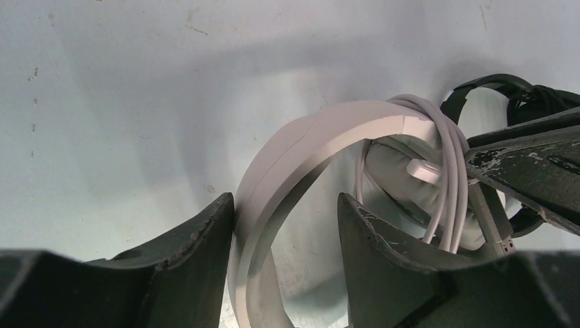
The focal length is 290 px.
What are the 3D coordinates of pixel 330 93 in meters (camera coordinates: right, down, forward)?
(0.030, -0.056, 0.232)

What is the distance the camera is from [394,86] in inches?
10.03

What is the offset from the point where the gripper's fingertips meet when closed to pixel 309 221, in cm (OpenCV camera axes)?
(1.6, 2.6, 7.8)

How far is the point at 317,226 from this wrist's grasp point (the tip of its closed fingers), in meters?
0.089

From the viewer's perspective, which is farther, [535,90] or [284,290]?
[535,90]

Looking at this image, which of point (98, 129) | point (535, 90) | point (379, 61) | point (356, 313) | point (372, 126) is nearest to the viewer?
point (356, 313)

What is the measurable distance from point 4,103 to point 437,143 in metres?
0.234

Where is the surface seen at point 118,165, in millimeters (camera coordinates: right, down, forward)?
(-106, 0, 179)

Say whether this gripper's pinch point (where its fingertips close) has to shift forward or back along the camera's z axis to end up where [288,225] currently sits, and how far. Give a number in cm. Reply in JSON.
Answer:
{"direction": "forward", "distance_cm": 7.1}

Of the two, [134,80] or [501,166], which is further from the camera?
[134,80]

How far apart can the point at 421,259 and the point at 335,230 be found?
0.169 m

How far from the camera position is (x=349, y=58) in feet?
0.779

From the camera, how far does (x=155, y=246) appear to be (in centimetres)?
8.0

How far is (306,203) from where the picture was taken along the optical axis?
8.90 inches

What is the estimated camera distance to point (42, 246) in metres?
0.166

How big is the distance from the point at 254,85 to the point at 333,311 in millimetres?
187

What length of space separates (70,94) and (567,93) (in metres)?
0.394

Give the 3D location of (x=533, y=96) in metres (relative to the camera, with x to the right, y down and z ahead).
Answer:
(0.230, -0.065, 0.277)

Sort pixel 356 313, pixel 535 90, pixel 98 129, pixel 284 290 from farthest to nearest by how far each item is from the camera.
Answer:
pixel 535 90, pixel 284 290, pixel 98 129, pixel 356 313

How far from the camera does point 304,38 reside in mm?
222

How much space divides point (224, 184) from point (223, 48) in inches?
3.67

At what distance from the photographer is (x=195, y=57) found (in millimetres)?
194

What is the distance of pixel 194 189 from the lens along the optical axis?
19.6cm

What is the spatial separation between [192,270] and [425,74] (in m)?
0.264

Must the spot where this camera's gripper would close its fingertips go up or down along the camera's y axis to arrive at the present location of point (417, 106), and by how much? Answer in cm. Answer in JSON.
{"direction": "up", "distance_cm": 5.0}

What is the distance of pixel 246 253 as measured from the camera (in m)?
0.127

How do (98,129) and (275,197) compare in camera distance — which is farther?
(98,129)
